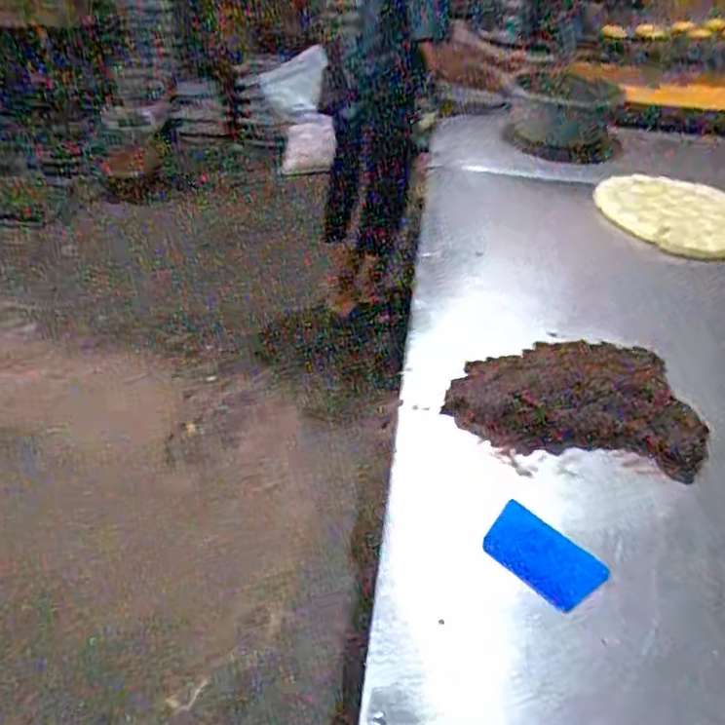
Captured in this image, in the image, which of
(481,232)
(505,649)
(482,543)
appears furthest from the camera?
(481,232)

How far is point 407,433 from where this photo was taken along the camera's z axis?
0.798 meters

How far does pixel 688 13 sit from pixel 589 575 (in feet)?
2.821

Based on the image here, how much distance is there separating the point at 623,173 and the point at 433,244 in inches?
18.24

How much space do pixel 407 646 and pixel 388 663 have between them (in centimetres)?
2.5

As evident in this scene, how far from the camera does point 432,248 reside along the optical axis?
1.117 metres

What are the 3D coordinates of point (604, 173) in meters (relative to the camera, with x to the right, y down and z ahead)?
(0.472, -0.368, 1.254)

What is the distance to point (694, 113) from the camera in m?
1.219

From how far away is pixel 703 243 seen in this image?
1.177 meters

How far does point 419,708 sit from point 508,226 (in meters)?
0.882

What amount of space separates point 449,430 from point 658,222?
0.712 m

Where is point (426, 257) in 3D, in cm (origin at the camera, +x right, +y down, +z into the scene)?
(11.2, -18.3, 112.4)

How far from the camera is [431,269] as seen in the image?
1.142m

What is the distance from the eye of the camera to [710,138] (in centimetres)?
122.9

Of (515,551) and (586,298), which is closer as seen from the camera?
(515,551)

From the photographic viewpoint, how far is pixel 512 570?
2.249ft

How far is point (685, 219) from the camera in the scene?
1.196 metres

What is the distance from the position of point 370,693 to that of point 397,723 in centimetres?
3.2

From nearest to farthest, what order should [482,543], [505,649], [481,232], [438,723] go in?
[438,723]
[505,649]
[482,543]
[481,232]

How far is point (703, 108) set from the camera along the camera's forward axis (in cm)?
122.6

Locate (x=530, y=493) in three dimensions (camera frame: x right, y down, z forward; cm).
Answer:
(19.7, 15.3, 75.3)

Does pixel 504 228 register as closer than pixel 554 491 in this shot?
No
